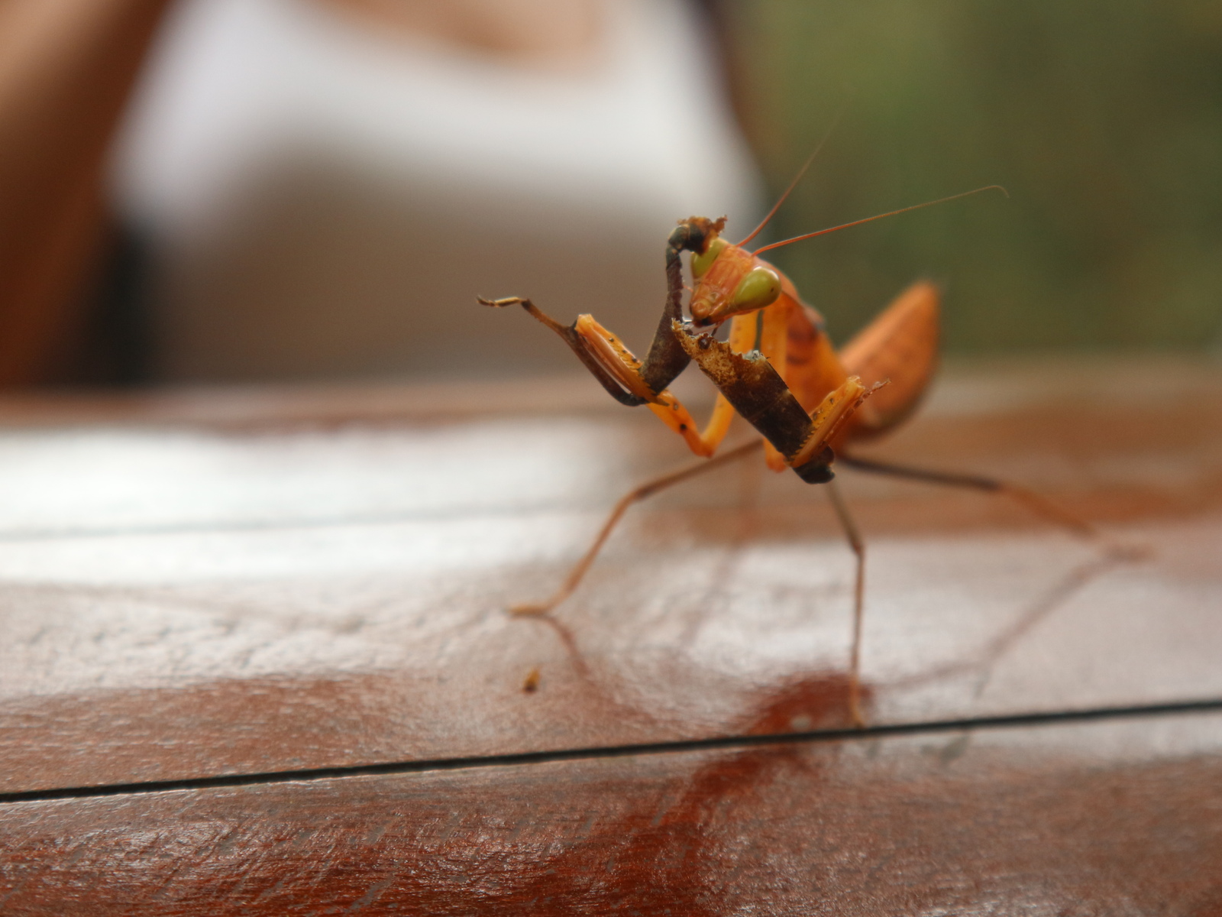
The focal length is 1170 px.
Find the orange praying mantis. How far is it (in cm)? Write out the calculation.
Pixel: (776, 379)
Opposite edges: (483, 301), (1094, 531)
Apparent span = sqrt((1094 - 483)**2 + (531 - 301)**2) = 653 px
Actual span ~ 4.1 cm
Depth = focal length * actual span / apparent span = 1170 * 4.1 / 653 = 7.3 cm
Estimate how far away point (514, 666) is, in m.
0.085
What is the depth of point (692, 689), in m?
0.084
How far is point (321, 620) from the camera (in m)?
0.088
